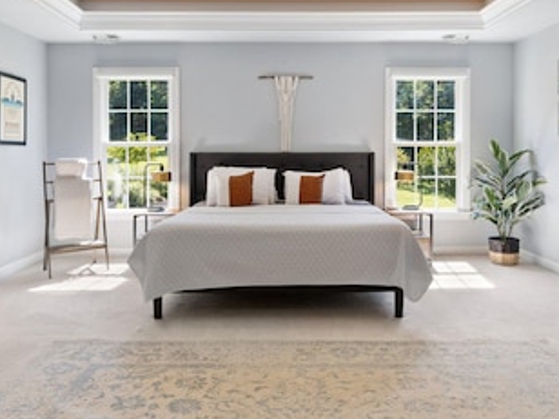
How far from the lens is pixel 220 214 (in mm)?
4510

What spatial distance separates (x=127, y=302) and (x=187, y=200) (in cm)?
202

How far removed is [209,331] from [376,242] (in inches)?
49.5

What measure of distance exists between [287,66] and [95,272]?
2954 millimetres

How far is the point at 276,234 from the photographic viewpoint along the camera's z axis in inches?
152

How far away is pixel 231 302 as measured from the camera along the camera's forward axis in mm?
4342

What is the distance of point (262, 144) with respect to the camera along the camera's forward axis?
20.2 feet

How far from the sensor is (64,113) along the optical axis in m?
6.08

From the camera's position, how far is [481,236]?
6326mm

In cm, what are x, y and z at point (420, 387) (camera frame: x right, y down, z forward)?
(67, 84, 279)

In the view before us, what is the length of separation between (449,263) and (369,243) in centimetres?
222

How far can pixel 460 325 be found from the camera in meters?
3.77

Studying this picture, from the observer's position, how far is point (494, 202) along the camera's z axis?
5778 millimetres

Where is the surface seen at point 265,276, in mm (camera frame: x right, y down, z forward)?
(-95, 444, 3863)

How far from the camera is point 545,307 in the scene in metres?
4.22

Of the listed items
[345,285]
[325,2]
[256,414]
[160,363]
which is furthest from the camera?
[325,2]

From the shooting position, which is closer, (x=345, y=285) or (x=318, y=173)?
(x=345, y=285)

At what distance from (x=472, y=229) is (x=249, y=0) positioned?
11.4 feet

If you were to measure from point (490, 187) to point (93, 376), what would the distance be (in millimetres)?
4732

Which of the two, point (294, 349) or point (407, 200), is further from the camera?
point (407, 200)

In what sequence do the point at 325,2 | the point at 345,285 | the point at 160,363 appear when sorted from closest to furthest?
the point at 160,363 < the point at 345,285 < the point at 325,2

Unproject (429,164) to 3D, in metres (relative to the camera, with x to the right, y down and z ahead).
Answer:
(1.69, -0.53, 6.33)

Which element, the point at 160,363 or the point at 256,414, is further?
the point at 160,363
